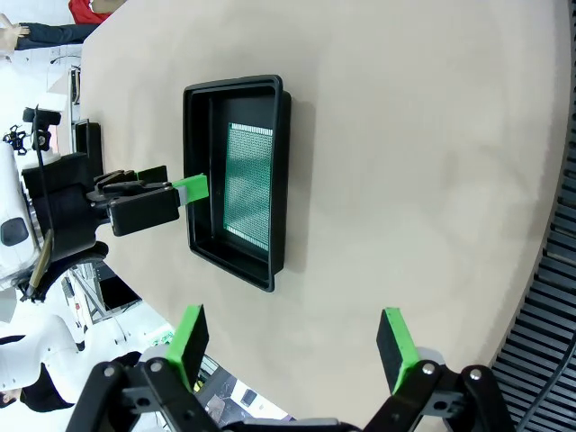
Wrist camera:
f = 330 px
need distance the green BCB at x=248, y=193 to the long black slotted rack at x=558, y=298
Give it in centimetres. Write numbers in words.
twenty-nine centimetres
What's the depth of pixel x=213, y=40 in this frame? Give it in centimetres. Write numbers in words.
thirty-one centimetres
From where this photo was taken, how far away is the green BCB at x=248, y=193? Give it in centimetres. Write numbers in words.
thirty-three centimetres
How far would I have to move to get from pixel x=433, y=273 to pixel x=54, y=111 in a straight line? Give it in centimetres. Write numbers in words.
thirty-three centimetres
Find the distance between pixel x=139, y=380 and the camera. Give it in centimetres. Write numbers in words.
nine centimetres
